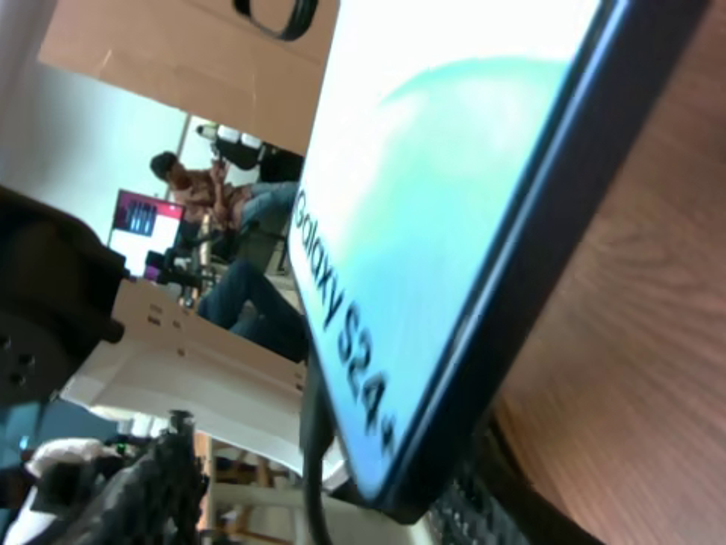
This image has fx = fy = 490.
Please determine whether the spot at column 164, row 277 is closer to the camera than the spot at column 652, row 418. No.
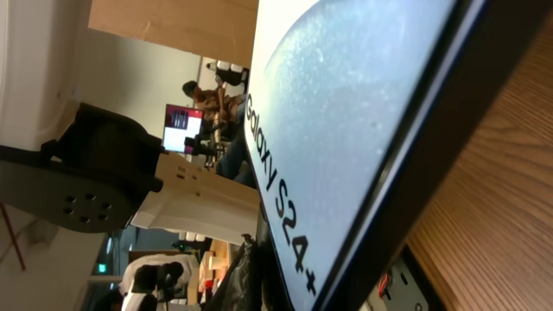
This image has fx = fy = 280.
Please determine whether the spot at column 496, row 154 is closer to the camera than the spot at column 14, row 230. Yes.
